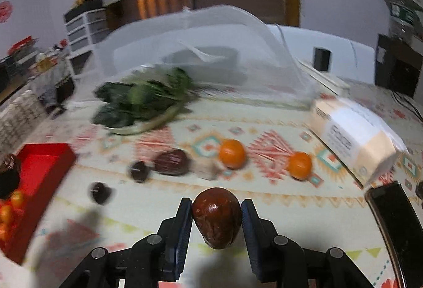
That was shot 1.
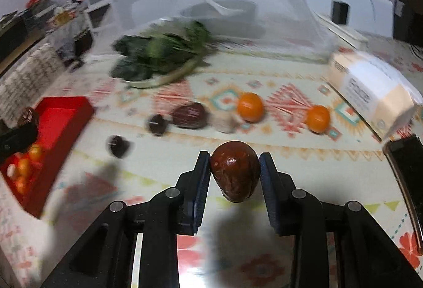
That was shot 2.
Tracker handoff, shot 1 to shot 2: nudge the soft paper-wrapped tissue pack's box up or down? up
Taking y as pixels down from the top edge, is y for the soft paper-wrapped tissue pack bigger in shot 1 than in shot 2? yes
